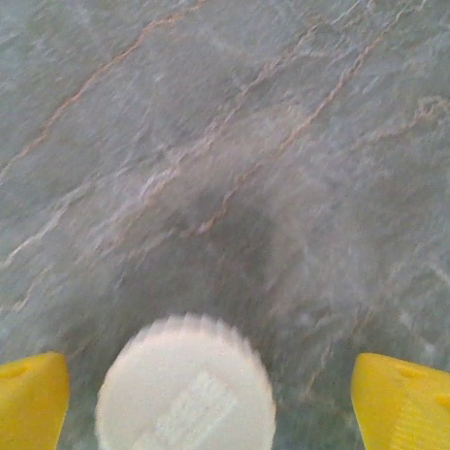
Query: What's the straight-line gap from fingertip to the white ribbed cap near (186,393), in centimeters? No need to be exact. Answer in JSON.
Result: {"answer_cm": 1}
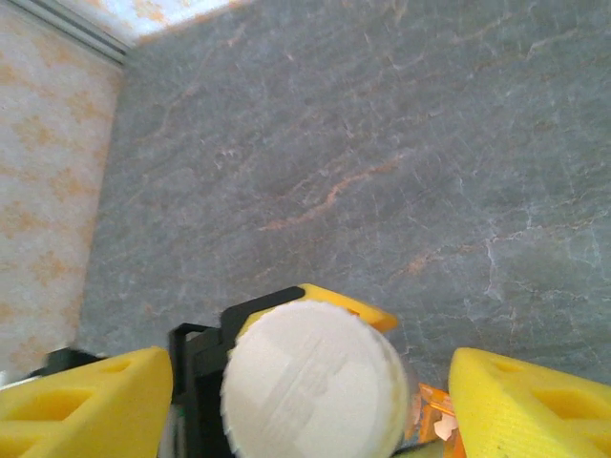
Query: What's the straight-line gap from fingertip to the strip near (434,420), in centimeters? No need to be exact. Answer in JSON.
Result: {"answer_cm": 25}
